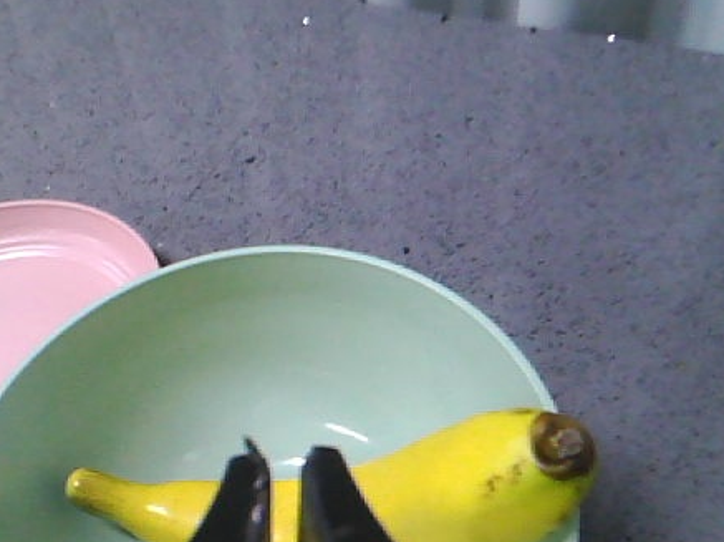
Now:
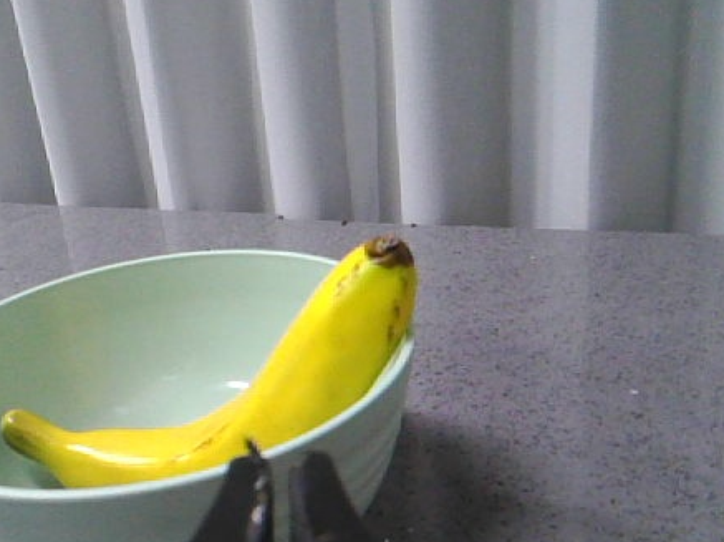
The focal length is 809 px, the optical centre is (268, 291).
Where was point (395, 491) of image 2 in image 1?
hidden
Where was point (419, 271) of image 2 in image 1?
[539, 128]
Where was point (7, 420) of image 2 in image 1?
[72, 483]
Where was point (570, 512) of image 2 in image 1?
out of view
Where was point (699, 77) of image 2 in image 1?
out of view
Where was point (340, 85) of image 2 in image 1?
out of view
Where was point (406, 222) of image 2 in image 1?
[522, 27]
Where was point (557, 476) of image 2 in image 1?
[697, 535]
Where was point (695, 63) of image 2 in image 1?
out of view
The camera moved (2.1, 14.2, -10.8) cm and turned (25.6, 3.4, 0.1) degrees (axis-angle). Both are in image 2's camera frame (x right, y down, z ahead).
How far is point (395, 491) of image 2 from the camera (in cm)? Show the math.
In image 1: hidden, so can't triangulate
Estimated depth ≈ 36.6 cm
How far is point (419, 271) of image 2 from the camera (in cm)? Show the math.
In image 1: (539, 128)
Lens distortion: small
Corrected for the turn = (539, 128) rotated by (-25.6, -3.4, -0.1) degrees = (489, 495)
Parallax in y = 495 - 271 = 224 px
Pixels from centre = 495 - 291 = 204 px
Depth = (focal length · move down - pixels from centre · move ahead) / parallax = (809 · 14.2 - 204 · (-10.8)) / 224 = (11487.8 - (-2203.2)) / 224 = 13691 / 224 = 61.1 cm
